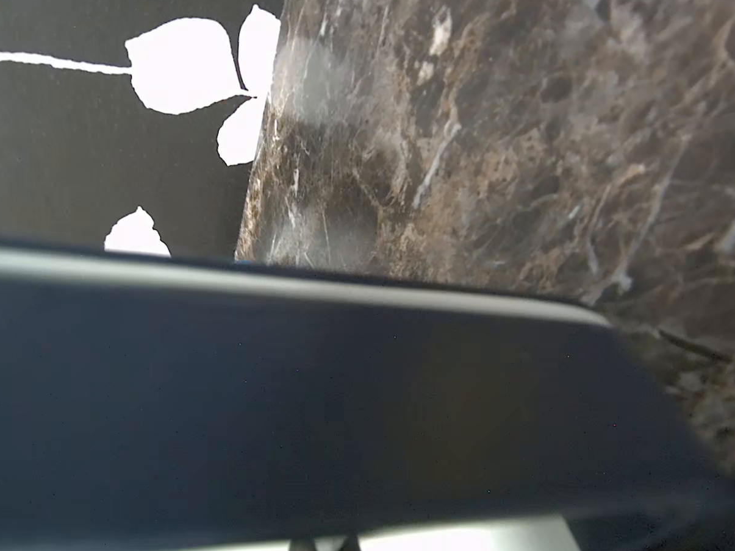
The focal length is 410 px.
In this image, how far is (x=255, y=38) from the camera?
1.103ft

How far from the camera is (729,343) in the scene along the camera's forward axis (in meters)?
0.11

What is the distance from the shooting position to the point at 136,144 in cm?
35.1

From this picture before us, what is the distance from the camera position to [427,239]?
0.20 meters

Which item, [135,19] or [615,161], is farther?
[135,19]

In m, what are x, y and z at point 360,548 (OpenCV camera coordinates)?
(-0.002, 0.050, 0.077)

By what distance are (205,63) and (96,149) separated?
0.12 m

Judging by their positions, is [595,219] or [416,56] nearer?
[595,219]

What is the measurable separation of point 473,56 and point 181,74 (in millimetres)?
256

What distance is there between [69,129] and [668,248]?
392mm

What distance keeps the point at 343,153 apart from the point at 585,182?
0.489ft

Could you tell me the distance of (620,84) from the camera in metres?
0.13

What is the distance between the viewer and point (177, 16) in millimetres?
299

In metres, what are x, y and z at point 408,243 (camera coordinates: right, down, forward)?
(0.020, -0.014, 0.214)

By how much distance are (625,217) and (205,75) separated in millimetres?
325

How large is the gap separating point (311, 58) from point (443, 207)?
15.5cm

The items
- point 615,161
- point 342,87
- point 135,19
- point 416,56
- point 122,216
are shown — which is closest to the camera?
point 615,161

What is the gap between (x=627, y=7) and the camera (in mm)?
130

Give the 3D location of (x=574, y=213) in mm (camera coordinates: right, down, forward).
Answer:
(66, -18, 145)

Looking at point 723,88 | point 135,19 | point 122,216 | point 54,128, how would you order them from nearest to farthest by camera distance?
point 723,88 → point 135,19 → point 54,128 → point 122,216

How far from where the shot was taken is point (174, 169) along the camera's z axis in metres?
0.39

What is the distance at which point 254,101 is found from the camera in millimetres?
375

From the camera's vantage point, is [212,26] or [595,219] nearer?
[595,219]
